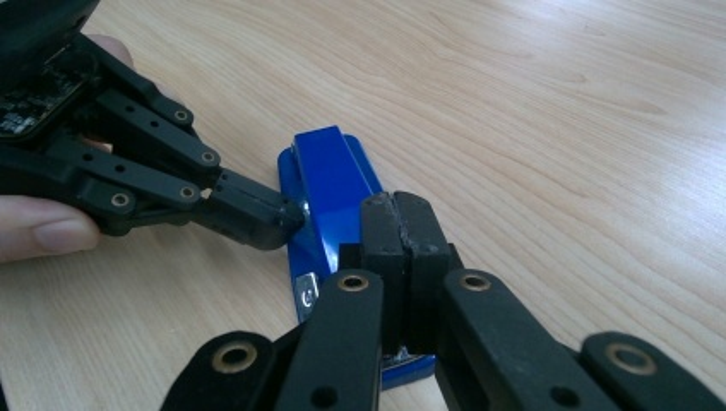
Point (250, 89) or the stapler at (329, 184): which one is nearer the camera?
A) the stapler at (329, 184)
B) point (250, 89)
A
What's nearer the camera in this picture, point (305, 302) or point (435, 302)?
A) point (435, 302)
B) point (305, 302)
A
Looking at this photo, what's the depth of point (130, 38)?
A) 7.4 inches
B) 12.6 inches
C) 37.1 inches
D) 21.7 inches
B
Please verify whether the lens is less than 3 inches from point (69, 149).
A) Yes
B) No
B
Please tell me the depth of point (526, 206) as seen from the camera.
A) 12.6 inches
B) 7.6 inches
B
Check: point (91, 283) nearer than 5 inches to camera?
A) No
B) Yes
A
